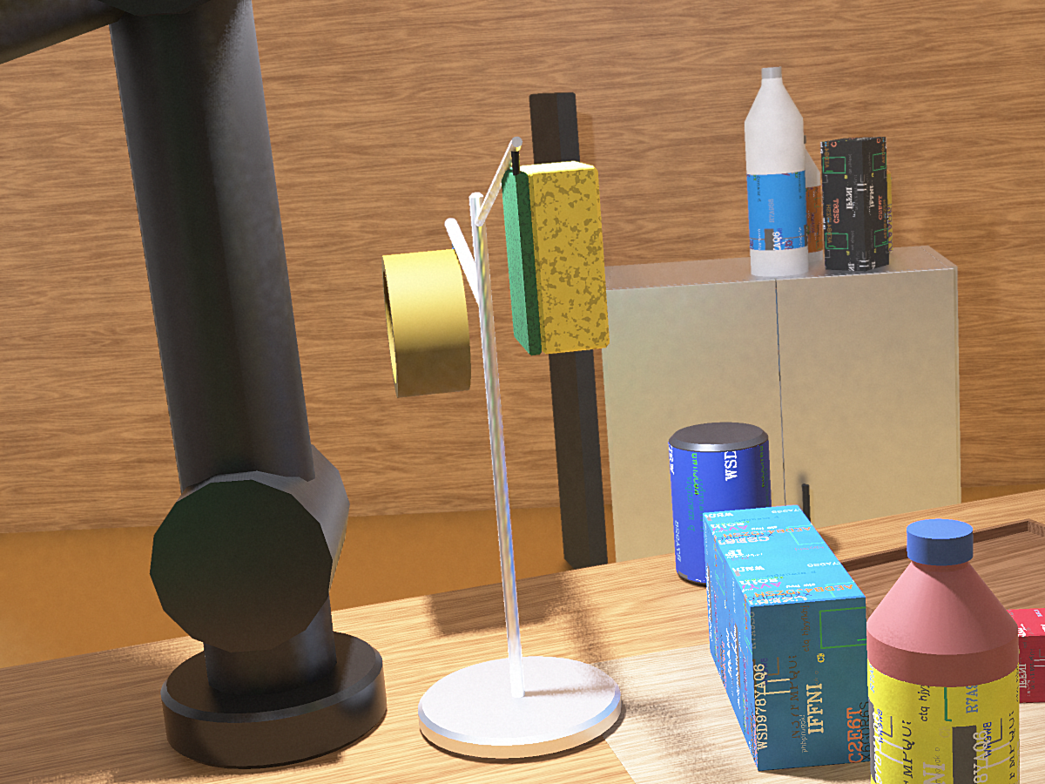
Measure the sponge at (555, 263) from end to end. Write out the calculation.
Actual size: about 8.7 cm
Opposite edges: (548, 164), (563, 351)
Apparent size = sqrt((563 - 548)^2 + (351 - 164)^2) = 188 px
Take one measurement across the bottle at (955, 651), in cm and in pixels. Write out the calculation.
Actual size: about 6.8 cm
Opposite edges: (867, 652), (1018, 651)
Apparent size = sqrt((1018 - 867)^2 + (652 - 651)^2) = 151 px
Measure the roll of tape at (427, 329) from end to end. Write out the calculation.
Actual size: about 9.2 cm
Opposite edges: (420, 253), (434, 393)
Apparent size = sqrt((434 - 420)^2 + (393 - 253)^2) = 141 px
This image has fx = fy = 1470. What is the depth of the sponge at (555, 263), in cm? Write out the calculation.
Depth = focal length * actual size / apparent size = 1470 * 8.7 / 188 = 68.0 cm
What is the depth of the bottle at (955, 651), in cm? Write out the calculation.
Depth = focal length * actual size / apparent size = 1470 * 6.8 / 151 = 66.2 cm
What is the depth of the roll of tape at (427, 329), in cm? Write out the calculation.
Depth = focal length * actual size / apparent size = 1470 * 9.2 / 141 = 95.9 cm
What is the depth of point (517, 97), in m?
3.49
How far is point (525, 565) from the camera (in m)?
3.28
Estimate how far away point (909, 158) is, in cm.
343.5
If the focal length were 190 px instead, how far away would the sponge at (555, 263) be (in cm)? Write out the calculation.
Depth = focal length * actual size / apparent size = 190 * 8.7 / 188 = 8.8 cm
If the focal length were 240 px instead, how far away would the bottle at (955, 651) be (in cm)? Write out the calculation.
Depth = focal length * actual size / apparent size = 240 * 6.8 / 151 = 10.8 cm
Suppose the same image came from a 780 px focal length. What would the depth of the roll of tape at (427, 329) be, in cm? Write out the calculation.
Depth = focal length * actual size / apparent size = 780 * 9.2 / 141 = 50.9 cm
